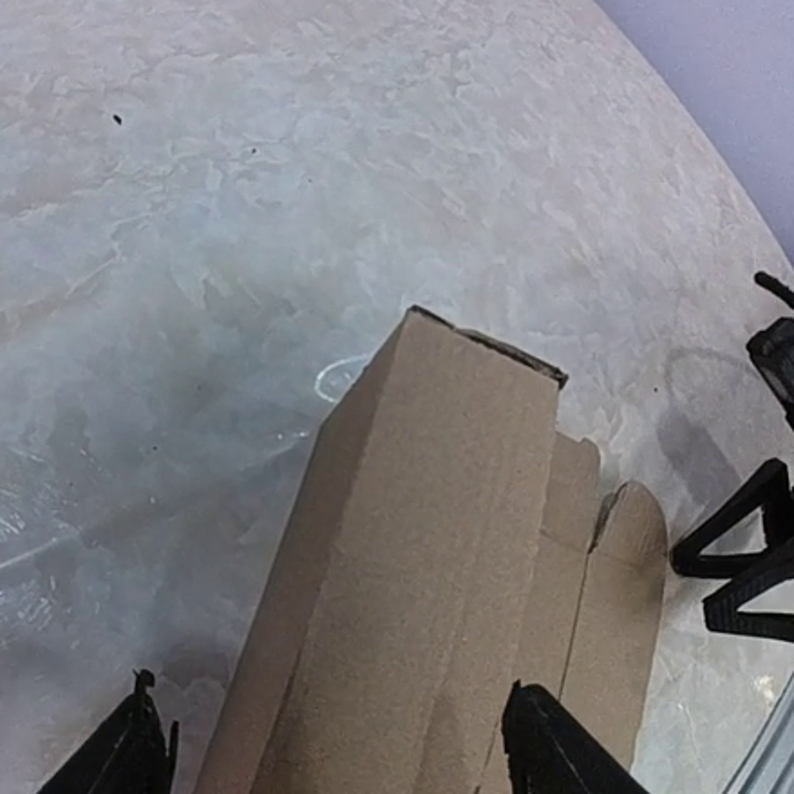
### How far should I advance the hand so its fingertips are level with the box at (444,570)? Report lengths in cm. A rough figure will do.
In the gripper's forward direction, the gap from the tips to the box at (444,570) measures 5 cm.

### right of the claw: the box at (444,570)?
yes

